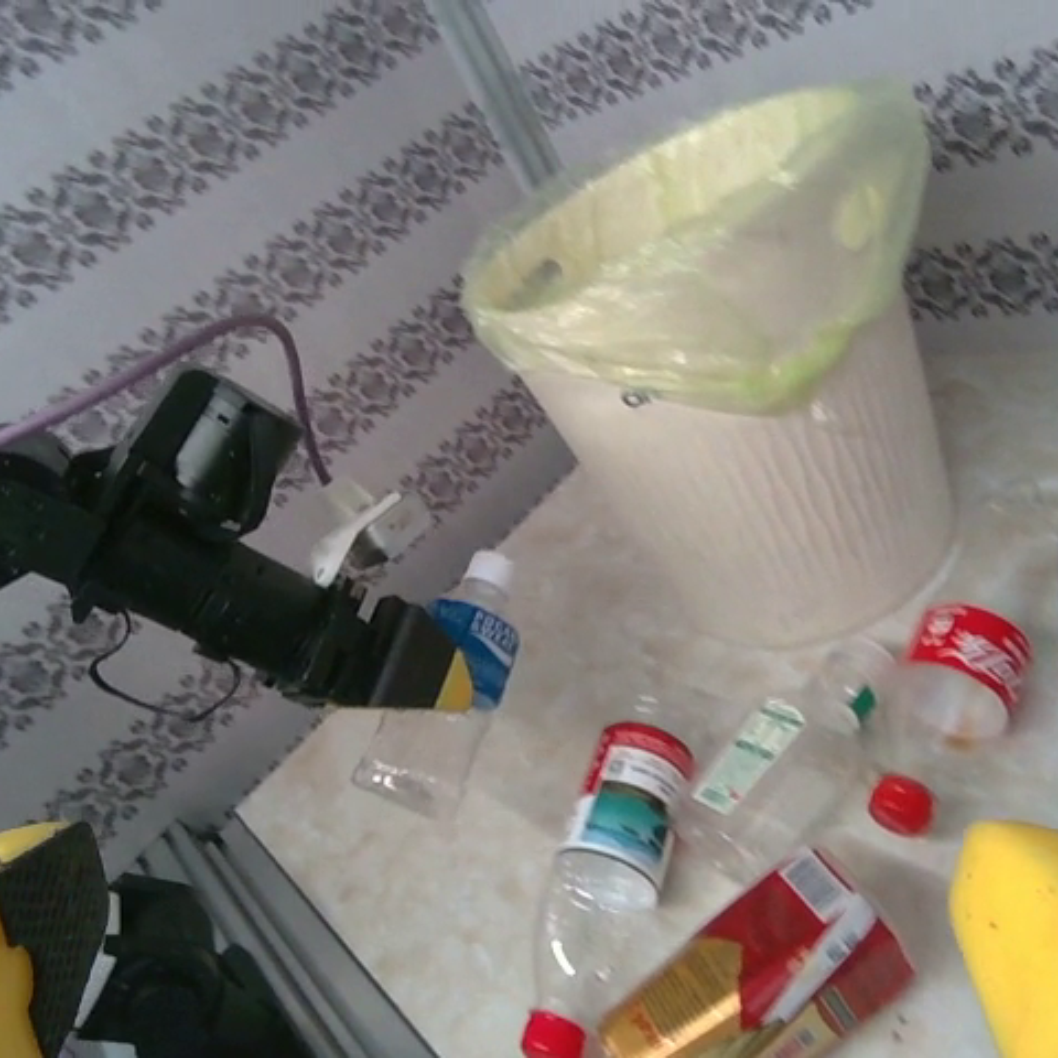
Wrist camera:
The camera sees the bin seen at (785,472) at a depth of 20.1 inches.
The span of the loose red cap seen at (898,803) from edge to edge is 1.2 inches.
